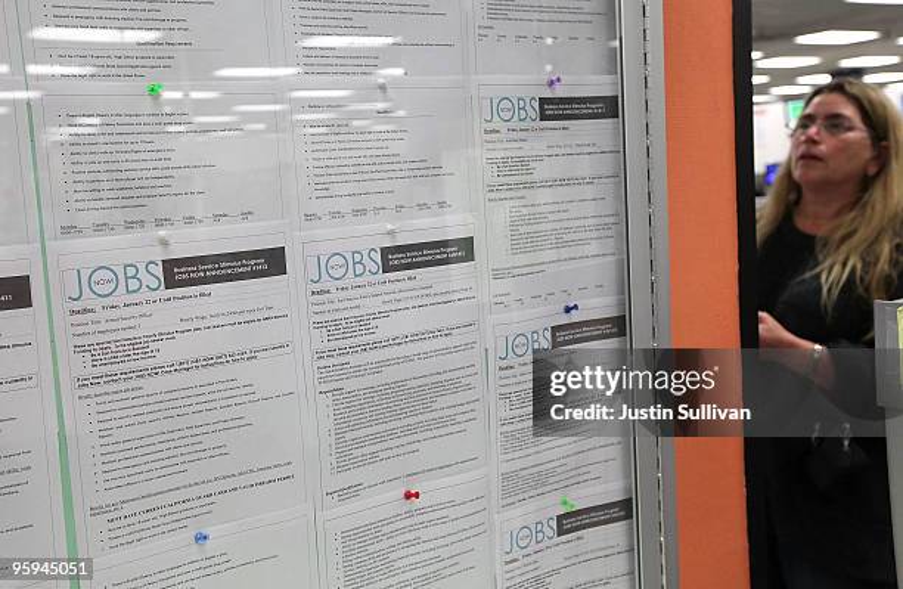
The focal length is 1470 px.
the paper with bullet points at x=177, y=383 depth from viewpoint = 1.31 m.
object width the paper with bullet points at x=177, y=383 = 0.21 m.
